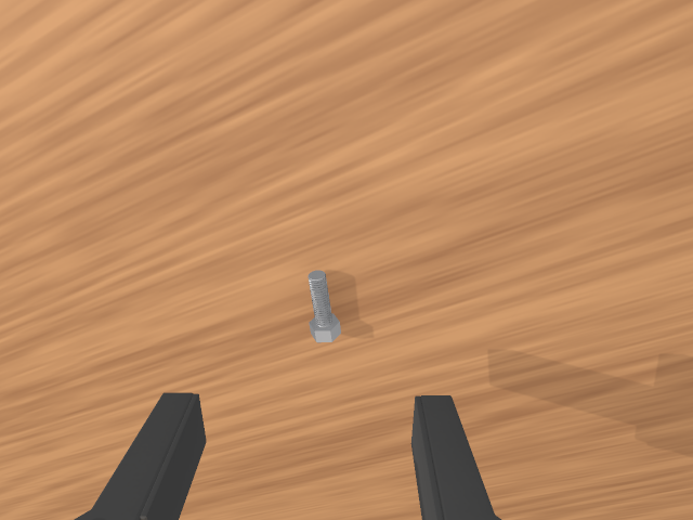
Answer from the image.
Operator: Figure out whether the surface at (288,460) or the bolt at (323,310) is nearer the camera.
Robot: the bolt at (323,310)
Operator: What's the camera's distance to the surface at (667,346) (meters)?
Robot: 0.16 m
Operator: What depth does the camera see the surface at (4,59) at (meters)?
Robot: 0.13 m
Operator: Please tell me the depth of the surface at (449,15) as seen from the camera. In meters, please.
Robot: 0.12 m
